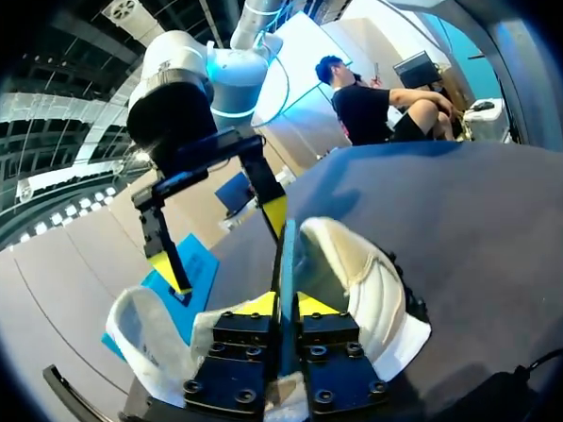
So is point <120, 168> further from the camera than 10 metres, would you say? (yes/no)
No.
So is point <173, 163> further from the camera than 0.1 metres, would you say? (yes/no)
Yes.
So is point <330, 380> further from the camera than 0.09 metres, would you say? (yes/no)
No.
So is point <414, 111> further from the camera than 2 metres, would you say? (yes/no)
No.
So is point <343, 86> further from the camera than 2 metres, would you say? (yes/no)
No.
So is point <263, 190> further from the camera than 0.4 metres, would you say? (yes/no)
No.
